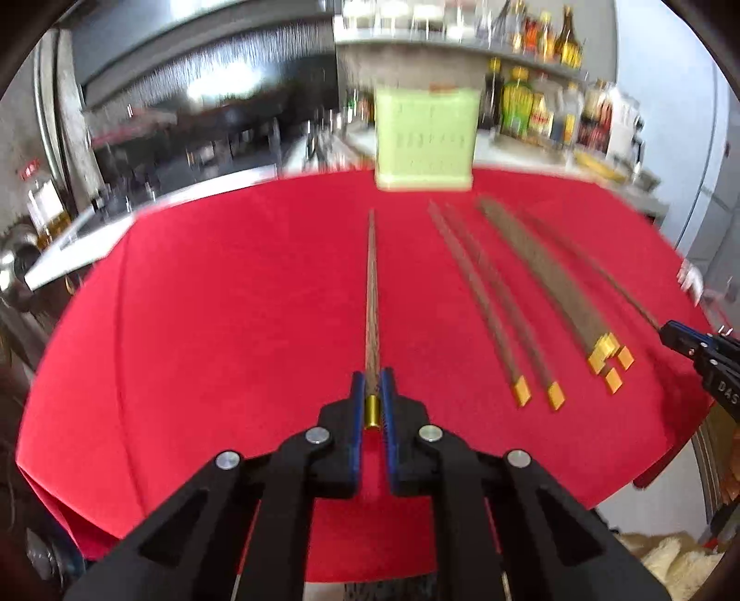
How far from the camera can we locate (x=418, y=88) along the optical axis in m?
0.655

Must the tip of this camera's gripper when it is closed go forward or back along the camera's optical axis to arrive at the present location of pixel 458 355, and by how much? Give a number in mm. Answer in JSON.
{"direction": "forward", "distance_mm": 49}

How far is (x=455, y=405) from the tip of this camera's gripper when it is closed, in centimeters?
6.1

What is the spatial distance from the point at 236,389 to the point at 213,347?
45 mm

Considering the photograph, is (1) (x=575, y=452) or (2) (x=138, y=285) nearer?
(1) (x=575, y=452)

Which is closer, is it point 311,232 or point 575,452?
point 575,452

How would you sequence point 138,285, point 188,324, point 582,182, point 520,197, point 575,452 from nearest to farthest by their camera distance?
1. point 575,452
2. point 188,324
3. point 138,285
4. point 520,197
5. point 582,182

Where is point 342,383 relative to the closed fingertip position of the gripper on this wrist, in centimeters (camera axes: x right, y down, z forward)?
(-1.6, 0.9, 4.0)

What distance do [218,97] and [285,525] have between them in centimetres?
97.3

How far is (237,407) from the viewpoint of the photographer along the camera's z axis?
160 millimetres

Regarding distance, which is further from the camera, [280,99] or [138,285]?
[280,99]

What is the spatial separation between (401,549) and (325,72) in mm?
947

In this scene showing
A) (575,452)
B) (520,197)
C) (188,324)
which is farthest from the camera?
(520,197)

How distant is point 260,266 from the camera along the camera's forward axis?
0.254 meters

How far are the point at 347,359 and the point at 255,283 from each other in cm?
11.7

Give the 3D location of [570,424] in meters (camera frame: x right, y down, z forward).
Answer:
(0.128, 0.072, 0.137)

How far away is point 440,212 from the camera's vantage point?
309 millimetres

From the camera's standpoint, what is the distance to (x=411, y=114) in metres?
0.291

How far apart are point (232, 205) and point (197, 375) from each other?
280mm

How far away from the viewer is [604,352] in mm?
165

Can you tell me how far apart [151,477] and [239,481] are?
5.69 inches

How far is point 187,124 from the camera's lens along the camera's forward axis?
376 mm

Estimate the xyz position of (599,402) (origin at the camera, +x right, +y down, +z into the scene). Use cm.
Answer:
(15.9, 6.3, 14.3)

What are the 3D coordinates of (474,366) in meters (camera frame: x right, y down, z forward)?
(0.068, 0.036, 0.173)

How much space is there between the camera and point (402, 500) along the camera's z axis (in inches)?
4.76

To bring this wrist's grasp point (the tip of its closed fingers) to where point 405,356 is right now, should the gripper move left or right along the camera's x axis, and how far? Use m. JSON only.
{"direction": "right", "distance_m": 0.024}

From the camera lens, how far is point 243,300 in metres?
0.223
